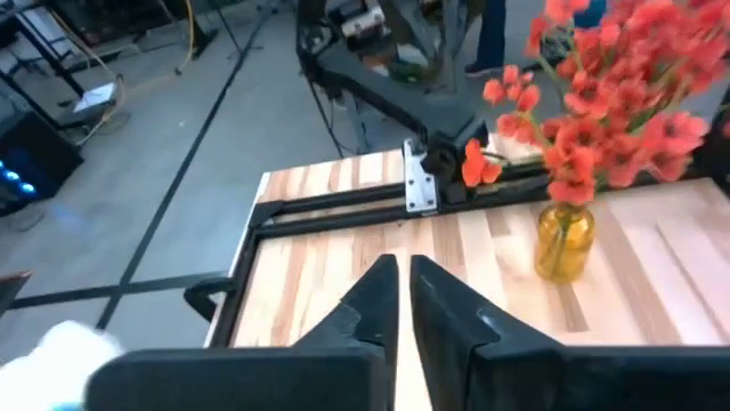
Operator: In terms of distance from the camera, does the spot at (361,219) exceed the yellow vase near (565,239)?
Robot: Yes
Operator: the spot at (84,321) vs the spot at (454,110), which is further away
Robot: That would be the spot at (84,321).
Operator: Find the distance between the spot at (228,337) and the camera. (Unit: millimetres) A rough figure will do.
Robot: Roughly 554 millimetres.
Operator: How much distance separates the camera from the spot at (330,174)? (Unit: millimetres) A rough figure will do.
Robot: That's 752 millimetres.
